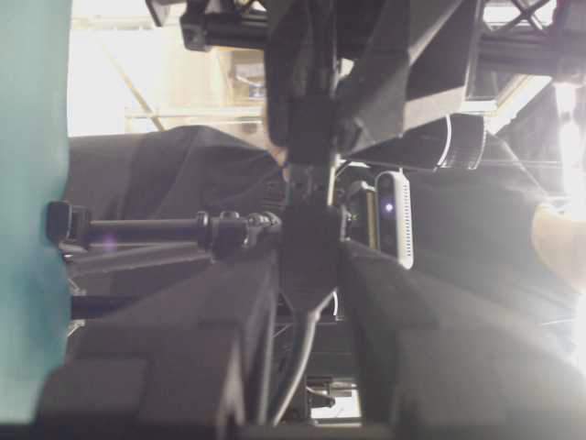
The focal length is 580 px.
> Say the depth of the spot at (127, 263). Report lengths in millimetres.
approximately 746 millimetres
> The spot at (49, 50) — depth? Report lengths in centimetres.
approximately 51.2 centimetres
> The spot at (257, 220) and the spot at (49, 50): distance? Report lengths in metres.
approximately 0.254 metres
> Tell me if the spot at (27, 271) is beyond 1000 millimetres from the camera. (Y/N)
N
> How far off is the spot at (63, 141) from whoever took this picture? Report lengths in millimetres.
approximately 549 millimetres
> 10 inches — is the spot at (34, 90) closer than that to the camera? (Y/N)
N
